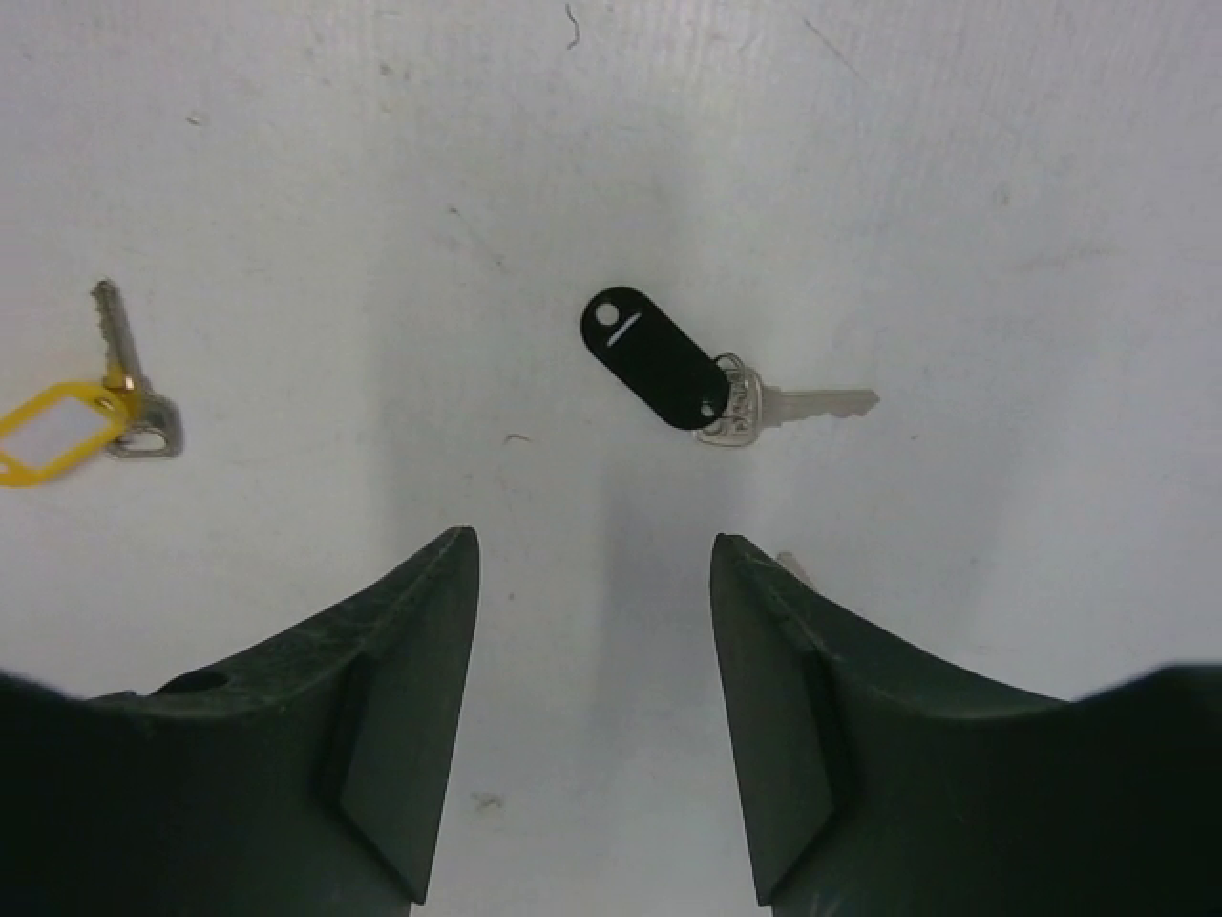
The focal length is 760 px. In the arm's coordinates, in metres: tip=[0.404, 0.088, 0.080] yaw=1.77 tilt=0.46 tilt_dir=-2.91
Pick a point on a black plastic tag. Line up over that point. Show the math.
Black plastic tag: pixel (631, 333)
Spot straight below the gripper: (600, 416)
Gap right in the image ≈ 0.008 m
Gap up in the image ≈ 0.025 m
Image right, in the arm's axes = (cos(yaw), sin(yaw)) = (cos(1.77), sin(1.77)) = (-0.198, 0.980)
Image up, in the arm's axes = (-sin(yaw), cos(yaw)) = (-0.980, -0.198)
Move = gap right × image right + gap up × image up = 0.008 × (-0.198, 0.980) + 0.025 × (-0.980, -0.198) = (-0.026, 0.003) m
Goal = tip + move = (0.404, 0.088) + (-0.026, 0.003) = (0.378, 0.091) m
Distance to move = √((-0.026)² + 0.003²) = 0.026 m
Lined up already (within 0.02 m)? 0.026 ≥ 0.02, so no
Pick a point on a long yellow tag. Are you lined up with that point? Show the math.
Long yellow tag: pixel (73, 419)
Spot straight below the gripper: (600, 416)
Gap right in the image ≈ -0.151 m
Gap up in the image ≈ 0.001 m
Image right, in the arm's axes = (cos(yaw), sin(yaw)) = (cos(1.77), sin(1.77)) = (-0.198, 0.980)
Image up, in the arm's axes = (-sin(yaw), cos(yaw)) = (-0.980, -0.198)
Move = gap right × image right + gap up × image up = -0.151 × (-0.198, 0.980) + 0.001 × (-0.980, -0.198) = (0.029, -0.148) m
Goal = tip + move = (0.404, 0.088) + (0.029, -0.148) = (0.433, -0.060) m
Distance to move = √(0.029² + (-0.148)²) = 0.151 m
Lined up (within 0.02 m)? 0.151 ≥ 0.02, so no
